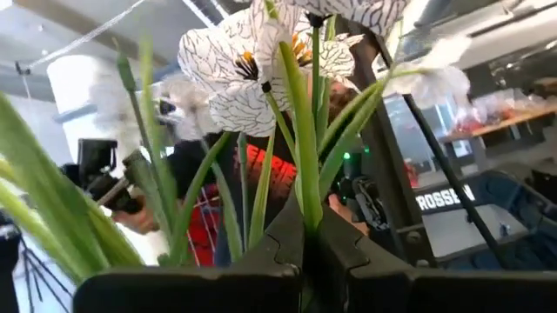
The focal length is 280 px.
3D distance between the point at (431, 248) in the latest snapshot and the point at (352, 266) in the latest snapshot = 165 mm
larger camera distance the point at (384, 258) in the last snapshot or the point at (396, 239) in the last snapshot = The point at (396, 239) in the last snapshot
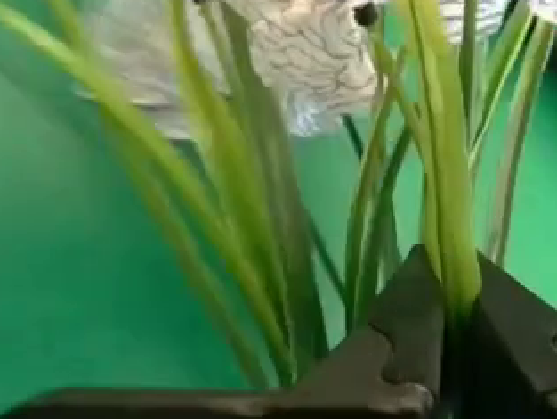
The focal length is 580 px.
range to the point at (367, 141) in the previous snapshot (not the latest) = 202 mm
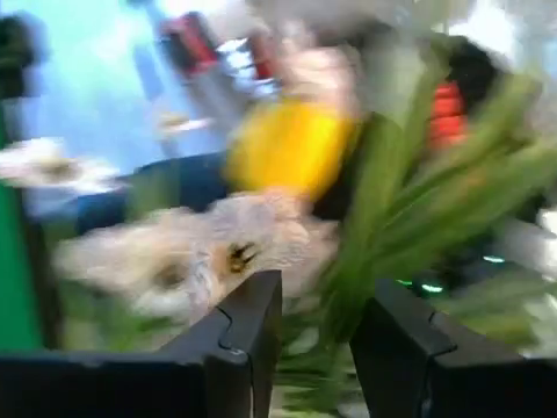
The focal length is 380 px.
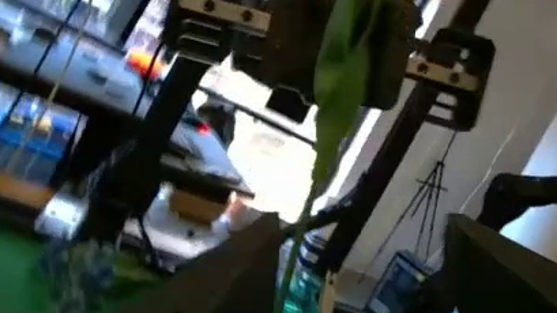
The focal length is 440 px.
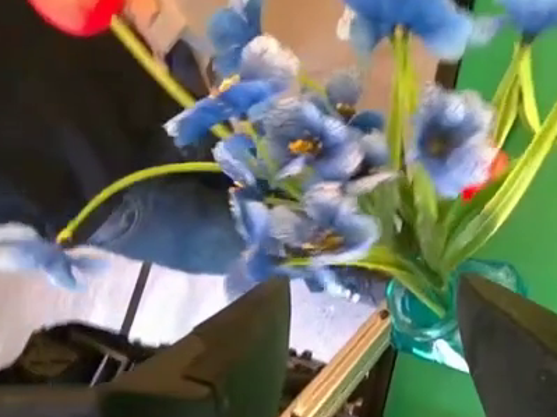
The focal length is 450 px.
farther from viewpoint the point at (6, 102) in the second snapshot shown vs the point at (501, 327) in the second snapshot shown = The point at (6, 102) in the second snapshot shown
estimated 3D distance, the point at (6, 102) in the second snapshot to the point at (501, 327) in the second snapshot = 103 mm
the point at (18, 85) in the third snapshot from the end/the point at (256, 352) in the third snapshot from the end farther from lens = The point at (18, 85) in the third snapshot from the end
